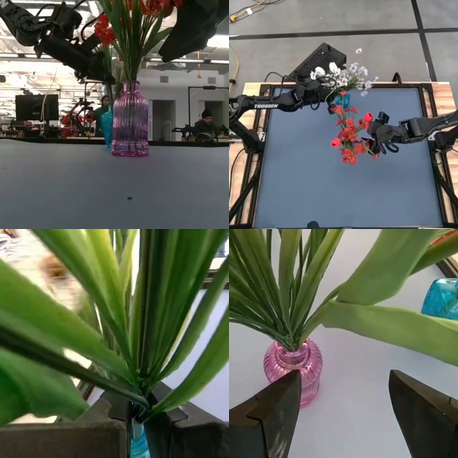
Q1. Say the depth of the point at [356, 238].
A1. 458 mm

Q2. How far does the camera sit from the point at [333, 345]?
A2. 320 mm

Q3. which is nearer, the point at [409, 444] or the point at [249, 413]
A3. the point at [249, 413]

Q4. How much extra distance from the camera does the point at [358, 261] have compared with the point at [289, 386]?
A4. 346 mm

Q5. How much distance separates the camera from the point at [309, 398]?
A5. 256 mm

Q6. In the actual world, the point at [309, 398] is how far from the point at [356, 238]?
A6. 369 mm

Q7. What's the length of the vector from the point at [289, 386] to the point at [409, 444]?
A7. 55 mm

